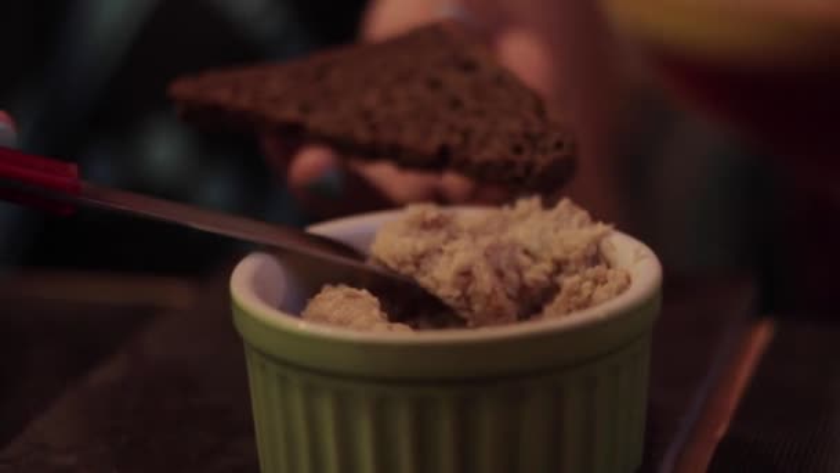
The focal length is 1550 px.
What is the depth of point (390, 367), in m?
0.30
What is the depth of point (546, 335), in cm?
30.6
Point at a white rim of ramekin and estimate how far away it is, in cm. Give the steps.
Position in the image: (525, 328)
Edges: (235, 299), (654, 295)
Span in the image = sqrt((654 - 235)^2 + (299 - 295)^2) = 419 px
Real span ≈ 8.6 cm
Depth = focal length * real span / span in the image = 1550 * 8.6 / 419 = 31.8 cm
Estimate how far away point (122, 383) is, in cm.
39.2
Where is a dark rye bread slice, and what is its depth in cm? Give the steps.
Position in the image: (395, 107)
Edges: (177, 79), (567, 129)
Span in the image = sqrt((567 - 177)^2 + (129 - 79)^2) = 393 px
Real span ≈ 10.3 cm
Depth = focal length * real span / span in the image = 1550 * 10.3 / 393 = 40.6 cm
